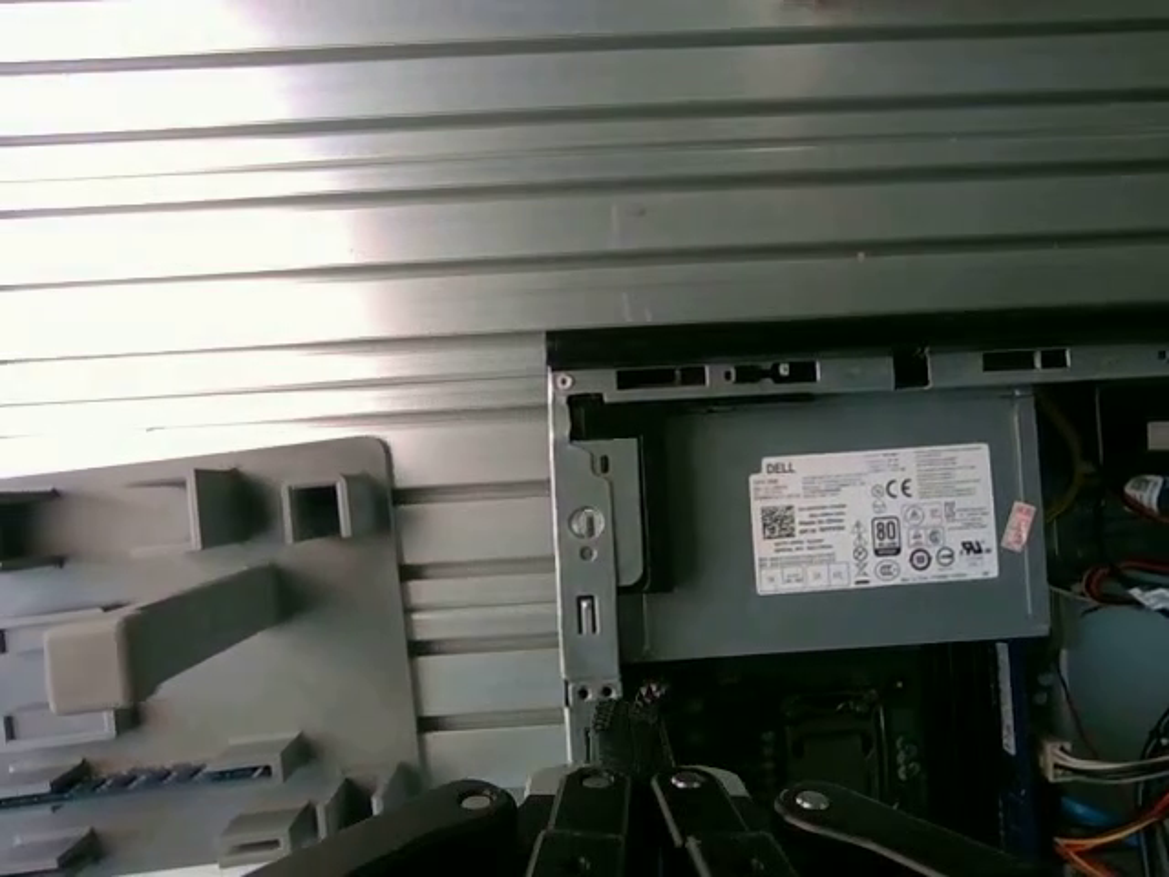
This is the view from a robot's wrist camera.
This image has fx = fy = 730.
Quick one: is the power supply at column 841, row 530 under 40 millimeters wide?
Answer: no
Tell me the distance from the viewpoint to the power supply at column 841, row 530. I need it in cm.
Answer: 22.5
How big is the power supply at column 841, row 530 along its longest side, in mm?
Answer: 118
